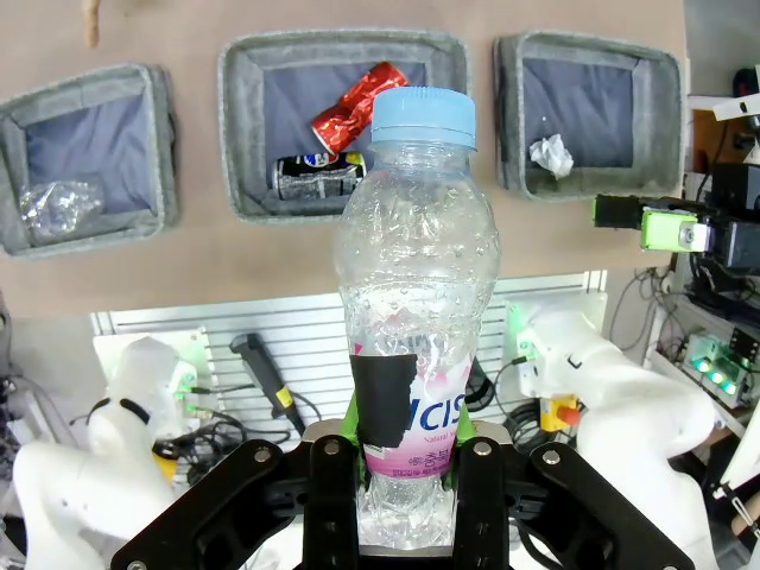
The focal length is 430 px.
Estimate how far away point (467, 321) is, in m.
0.110
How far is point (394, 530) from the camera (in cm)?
12.8
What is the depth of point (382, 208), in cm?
10.8
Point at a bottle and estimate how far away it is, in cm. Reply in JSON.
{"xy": [418, 254], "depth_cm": 10.4}
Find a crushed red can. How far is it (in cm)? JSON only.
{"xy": [341, 124], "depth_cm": 47.5}
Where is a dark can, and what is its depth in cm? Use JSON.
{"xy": [312, 177], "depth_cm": 49.6}
